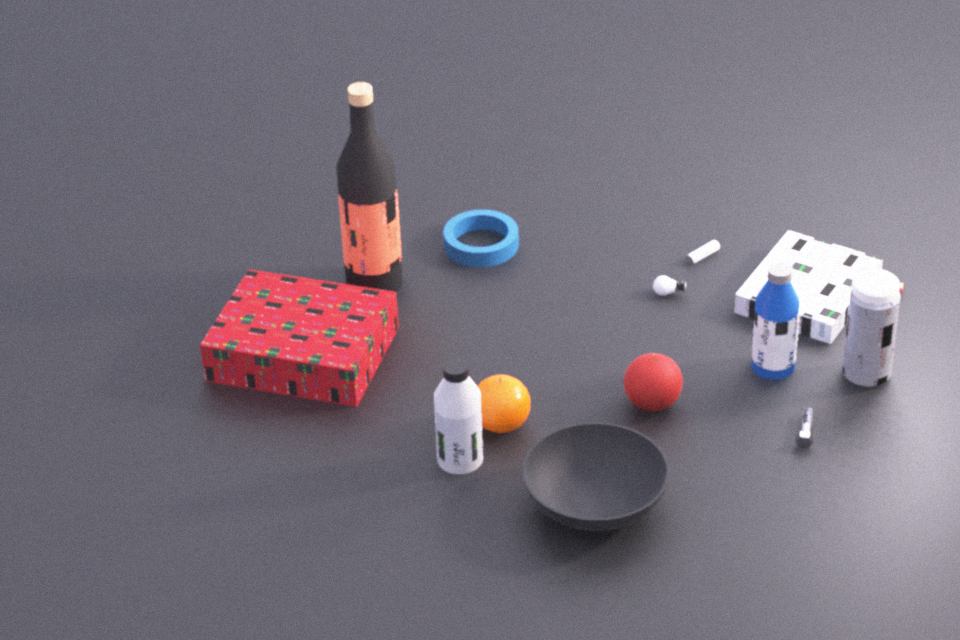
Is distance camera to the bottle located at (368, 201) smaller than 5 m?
Yep
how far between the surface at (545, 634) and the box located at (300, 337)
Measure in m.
0.55
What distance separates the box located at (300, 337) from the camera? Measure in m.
2.62
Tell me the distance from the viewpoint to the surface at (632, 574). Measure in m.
2.35
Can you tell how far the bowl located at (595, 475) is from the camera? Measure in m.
2.48
